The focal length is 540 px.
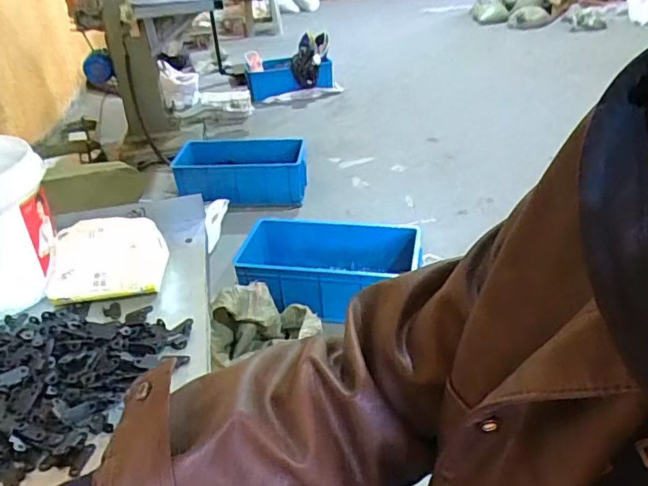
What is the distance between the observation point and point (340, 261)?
1.960m

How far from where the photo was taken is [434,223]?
243.0 cm

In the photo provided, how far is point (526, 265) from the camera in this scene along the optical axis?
0.256m

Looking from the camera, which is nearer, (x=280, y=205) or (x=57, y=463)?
(x=57, y=463)

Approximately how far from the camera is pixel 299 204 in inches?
104.01

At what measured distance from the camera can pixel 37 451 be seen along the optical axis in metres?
0.436

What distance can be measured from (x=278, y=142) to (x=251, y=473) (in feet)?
7.882

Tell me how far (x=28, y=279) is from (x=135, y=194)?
4.315 feet

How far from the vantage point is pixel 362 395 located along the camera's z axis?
31.5 cm

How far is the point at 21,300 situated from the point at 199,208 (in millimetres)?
263

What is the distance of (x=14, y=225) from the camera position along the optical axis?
56.6 cm

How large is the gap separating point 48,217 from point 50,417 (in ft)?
0.845

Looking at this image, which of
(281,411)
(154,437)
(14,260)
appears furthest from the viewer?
(14,260)

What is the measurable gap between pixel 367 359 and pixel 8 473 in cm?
31.3

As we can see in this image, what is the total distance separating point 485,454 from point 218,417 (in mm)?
149

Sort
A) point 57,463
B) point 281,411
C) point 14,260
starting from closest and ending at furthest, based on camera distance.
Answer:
point 281,411, point 57,463, point 14,260

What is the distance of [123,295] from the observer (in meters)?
0.599

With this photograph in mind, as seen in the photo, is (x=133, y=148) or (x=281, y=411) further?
(x=133, y=148)

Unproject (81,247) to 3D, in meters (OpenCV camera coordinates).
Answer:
(-0.272, 0.005, 0.598)

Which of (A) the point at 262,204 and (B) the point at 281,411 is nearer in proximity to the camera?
(B) the point at 281,411

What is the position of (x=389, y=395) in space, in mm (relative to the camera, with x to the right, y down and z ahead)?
(39, 90, 319)

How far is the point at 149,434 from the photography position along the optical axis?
301mm

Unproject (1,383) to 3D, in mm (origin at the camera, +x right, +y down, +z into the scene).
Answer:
(-290, 126, 480)
